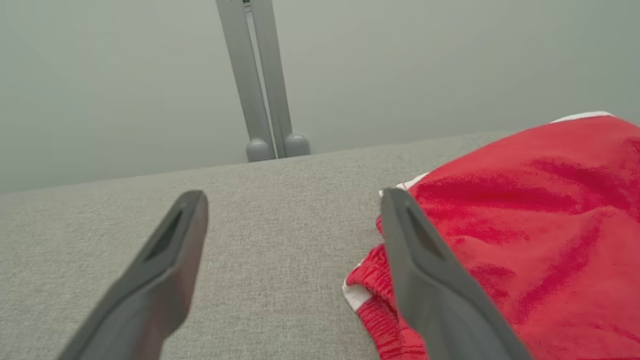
In this photo, of the garment at <595, 267> and the surface at <212, 129>, the more distant one is the surface at <212, 129>.
In this photo, of the surface at <546, 198> and the surface at <162, 54>, the more distant one is the surface at <162, 54>.
In this photo, of the surface at <38, 181> and the surface at <326, 159>, the more distant one is the surface at <38, 181>.
